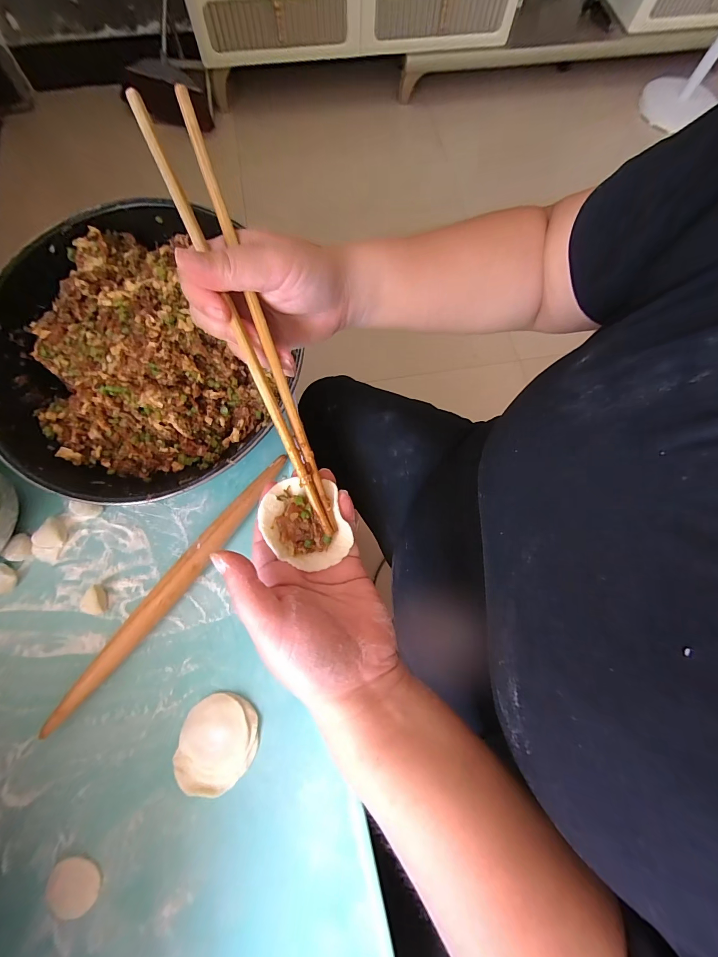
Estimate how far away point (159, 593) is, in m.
0.337
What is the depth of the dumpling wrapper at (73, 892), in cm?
28.8
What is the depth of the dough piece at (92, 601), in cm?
34.5
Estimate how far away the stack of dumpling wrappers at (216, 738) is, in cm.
31.5
